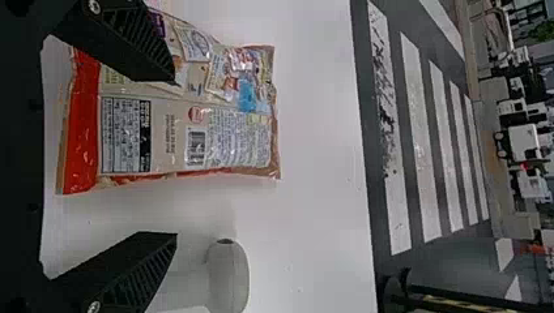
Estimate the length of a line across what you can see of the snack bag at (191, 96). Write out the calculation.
Physical size: about 20.7 cm
Edge pixels: (67, 104), (274, 91)
Size in pixels = sqrt((274 - 67)^2 + (104 - 91)^2) = 207 px
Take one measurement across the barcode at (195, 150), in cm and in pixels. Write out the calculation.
Physical size: about 3.4 cm
Edge pixels: (195, 167), (197, 131)
Size in pixels = sqrt((197 - 195)^2 + (167 - 131)^2) = 36 px
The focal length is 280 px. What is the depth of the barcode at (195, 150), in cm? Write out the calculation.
Distance = focal length * physical size / size in pixels = 280 * 3.4 / 36 = 26.4 cm
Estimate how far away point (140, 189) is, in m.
0.26
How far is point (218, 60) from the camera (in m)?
0.28
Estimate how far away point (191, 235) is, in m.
0.29
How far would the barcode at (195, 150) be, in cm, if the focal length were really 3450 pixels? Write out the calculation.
Distance = focal length * physical size / size in pixels = 3450 * 3.4 / 36 = 325.8 cm
